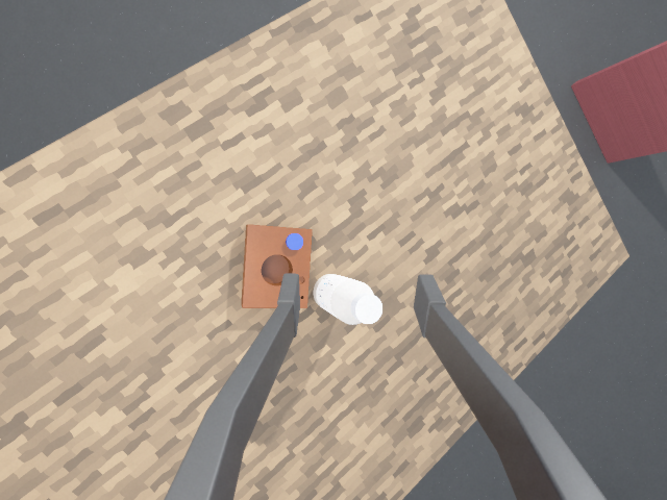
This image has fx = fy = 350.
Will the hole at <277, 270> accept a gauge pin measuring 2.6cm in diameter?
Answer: yes
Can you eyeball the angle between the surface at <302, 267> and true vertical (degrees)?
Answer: 90
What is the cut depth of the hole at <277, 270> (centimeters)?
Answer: 2.4
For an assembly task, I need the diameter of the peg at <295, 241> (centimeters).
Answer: 2.1
